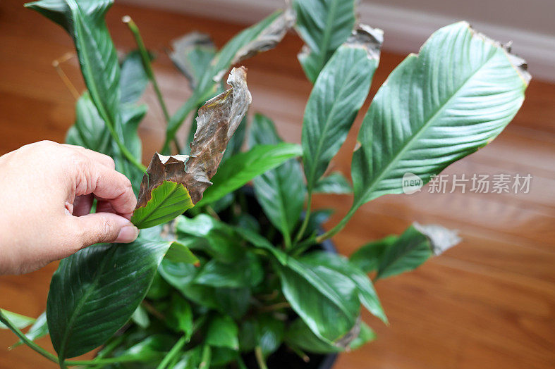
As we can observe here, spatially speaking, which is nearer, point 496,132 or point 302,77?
point 496,132

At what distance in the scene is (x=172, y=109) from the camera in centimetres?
113

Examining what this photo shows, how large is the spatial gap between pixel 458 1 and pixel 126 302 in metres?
1.10

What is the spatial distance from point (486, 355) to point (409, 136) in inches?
23.8

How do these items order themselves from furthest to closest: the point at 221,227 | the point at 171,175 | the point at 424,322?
1. the point at 424,322
2. the point at 221,227
3. the point at 171,175

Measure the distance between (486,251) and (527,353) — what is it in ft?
0.67

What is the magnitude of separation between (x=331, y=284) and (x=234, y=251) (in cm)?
14

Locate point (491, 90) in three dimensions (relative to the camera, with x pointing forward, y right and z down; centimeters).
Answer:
(44, 21, -9)

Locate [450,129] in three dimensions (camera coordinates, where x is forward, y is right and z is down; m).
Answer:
(0.45, 0.17, -0.06)

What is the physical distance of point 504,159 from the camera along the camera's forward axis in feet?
3.42

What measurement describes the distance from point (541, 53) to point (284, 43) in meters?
0.66

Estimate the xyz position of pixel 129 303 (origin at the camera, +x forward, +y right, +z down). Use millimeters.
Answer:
(415, -137, 111)

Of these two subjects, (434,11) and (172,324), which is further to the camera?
(434,11)

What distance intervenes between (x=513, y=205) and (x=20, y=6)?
4.63 feet

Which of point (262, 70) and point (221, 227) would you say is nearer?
point (221, 227)

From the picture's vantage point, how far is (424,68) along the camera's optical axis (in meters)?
0.45

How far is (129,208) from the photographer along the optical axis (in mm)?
441

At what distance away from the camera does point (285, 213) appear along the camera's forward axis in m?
0.66

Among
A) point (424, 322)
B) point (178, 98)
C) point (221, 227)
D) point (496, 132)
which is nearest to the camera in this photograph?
point (496, 132)

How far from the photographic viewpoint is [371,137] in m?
0.49

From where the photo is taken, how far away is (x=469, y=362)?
0.86 m

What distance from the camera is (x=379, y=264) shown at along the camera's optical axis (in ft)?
2.16

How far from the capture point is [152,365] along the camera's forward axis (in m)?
0.62
